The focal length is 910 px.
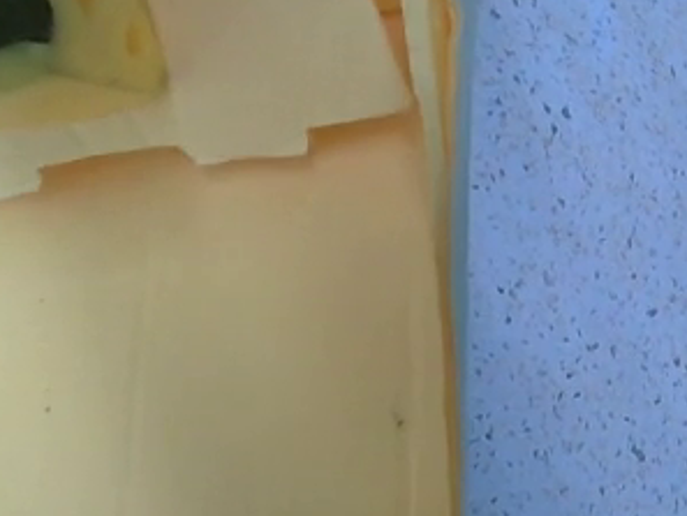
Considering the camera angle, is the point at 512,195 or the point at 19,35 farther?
the point at 512,195

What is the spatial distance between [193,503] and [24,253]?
48 millimetres

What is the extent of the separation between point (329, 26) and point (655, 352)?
0.214 m

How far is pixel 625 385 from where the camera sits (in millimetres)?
276

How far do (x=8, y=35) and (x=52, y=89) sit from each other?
10 millimetres

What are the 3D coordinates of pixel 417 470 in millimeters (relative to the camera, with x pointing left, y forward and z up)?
(-10, 117, -28)

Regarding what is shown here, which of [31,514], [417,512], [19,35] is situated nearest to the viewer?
[19,35]

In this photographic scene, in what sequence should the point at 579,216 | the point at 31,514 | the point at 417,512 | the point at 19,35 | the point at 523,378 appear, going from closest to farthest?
the point at 19,35, the point at 417,512, the point at 31,514, the point at 523,378, the point at 579,216

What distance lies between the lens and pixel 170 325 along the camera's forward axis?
0.442ft

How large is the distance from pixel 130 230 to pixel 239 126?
26 mm

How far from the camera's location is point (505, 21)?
0.266 metres

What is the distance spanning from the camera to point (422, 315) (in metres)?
0.122

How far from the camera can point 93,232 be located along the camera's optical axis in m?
0.142

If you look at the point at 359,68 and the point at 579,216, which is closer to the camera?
the point at 359,68

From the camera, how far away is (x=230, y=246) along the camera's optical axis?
134 mm

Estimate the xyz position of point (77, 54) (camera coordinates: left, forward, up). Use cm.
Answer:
(2.5, 9.0, 1.9)

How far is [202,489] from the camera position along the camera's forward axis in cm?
12.8

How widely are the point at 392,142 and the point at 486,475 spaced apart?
133 mm

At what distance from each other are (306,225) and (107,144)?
30 millimetres

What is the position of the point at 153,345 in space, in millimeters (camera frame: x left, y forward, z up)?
(27, 135, -13)

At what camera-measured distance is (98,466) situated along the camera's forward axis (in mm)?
134

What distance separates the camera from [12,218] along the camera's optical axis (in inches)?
5.79

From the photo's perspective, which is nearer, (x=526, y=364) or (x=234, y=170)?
(x=234, y=170)
